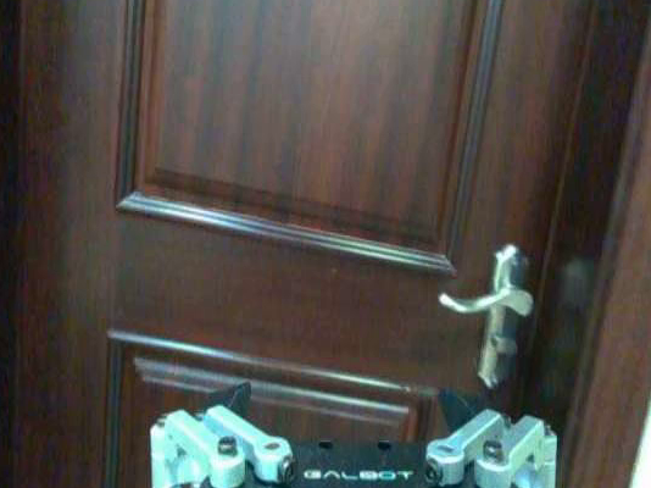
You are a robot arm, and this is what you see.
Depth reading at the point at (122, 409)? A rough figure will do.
around 50 centimetres
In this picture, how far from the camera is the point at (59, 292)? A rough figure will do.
around 48 centimetres
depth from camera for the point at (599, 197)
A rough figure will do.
around 43 centimetres
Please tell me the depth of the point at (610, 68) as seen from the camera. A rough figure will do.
around 43 centimetres
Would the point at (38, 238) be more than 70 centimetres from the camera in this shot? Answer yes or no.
no
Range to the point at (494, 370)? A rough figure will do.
around 50 centimetres
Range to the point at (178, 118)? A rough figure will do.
around 47 centimetres
